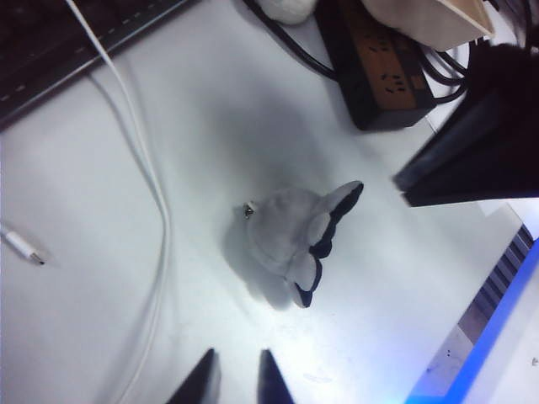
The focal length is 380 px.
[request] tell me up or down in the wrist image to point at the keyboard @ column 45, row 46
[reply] up
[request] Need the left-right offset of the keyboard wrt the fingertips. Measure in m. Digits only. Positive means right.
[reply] -0.132
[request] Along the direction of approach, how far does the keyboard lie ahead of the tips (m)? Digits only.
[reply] 0.183
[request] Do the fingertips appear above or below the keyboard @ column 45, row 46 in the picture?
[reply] below
